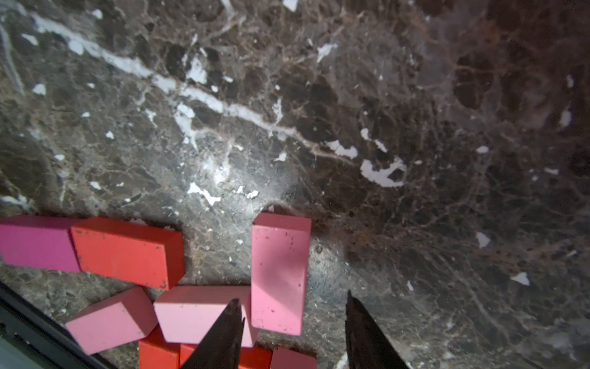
is the lighter pink block located at x=198, y=312 left of the jaws
(Y/N)
Y
How far ahead along the tool axis is the lighter pink block located at x=198, y=312 from the TCP? (Unit: millimeters) Just the number.
16
Based on the hand-eye camera, up or down to aim at the lighter pink block located at x=198, y=312?
down
